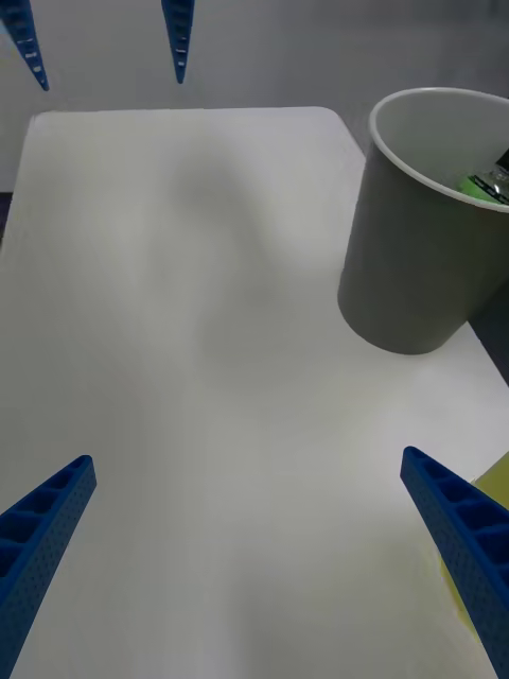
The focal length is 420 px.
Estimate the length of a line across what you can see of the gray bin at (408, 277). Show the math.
True size ≈ 28.9 cm
Edges: (410, 354), (458, 89)
Size in pixels = √((458 - 410)² + (354 - 89)²) = 269 px
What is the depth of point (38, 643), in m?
0.311
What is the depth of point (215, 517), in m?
0.381
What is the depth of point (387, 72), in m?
1.695
